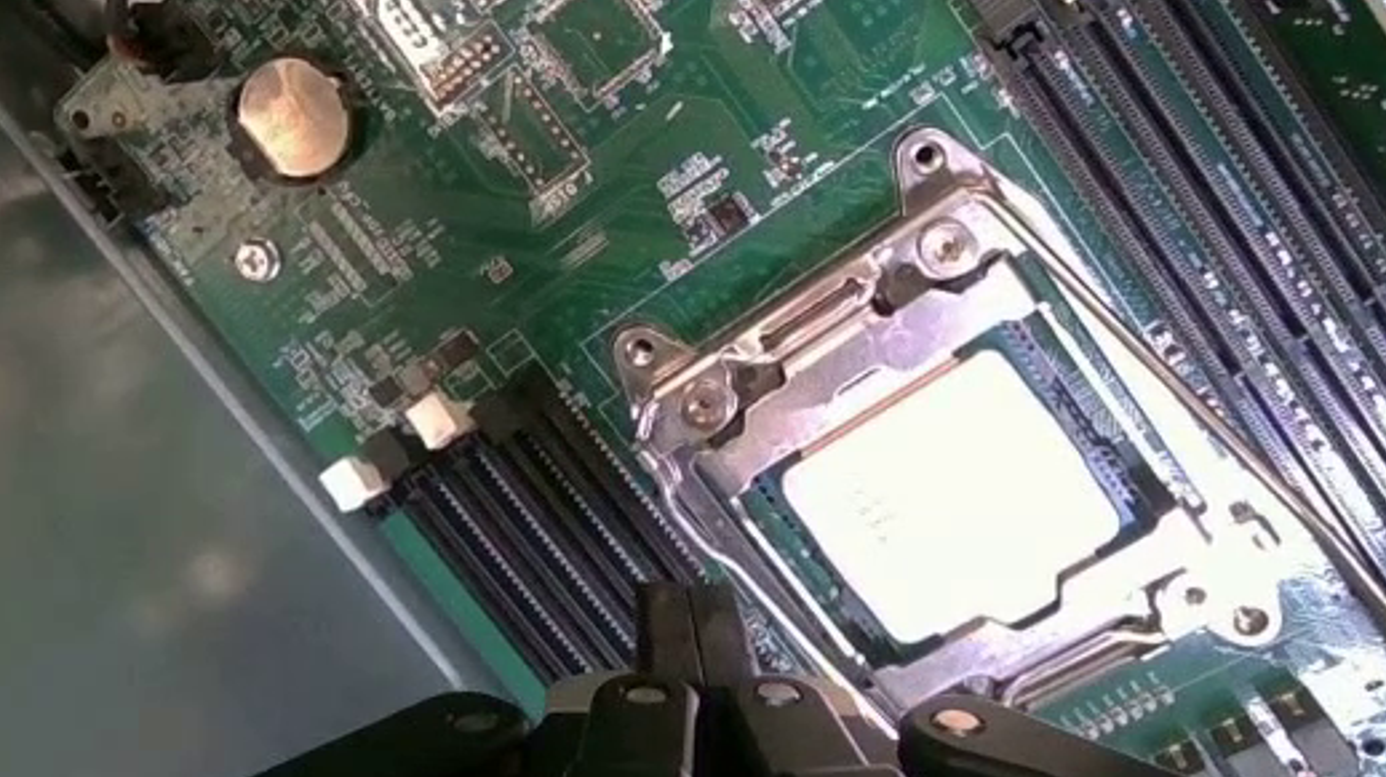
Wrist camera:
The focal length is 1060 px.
[INFO] dist the motherboard near <636, 44> to the cpu near <946, 489>: 8.7 cm
[INFO] estimated depth of the motherboard near <636, 44>: 16.7 cm
[INFO] width (the cpu near <946, 489>): 4.2 cm
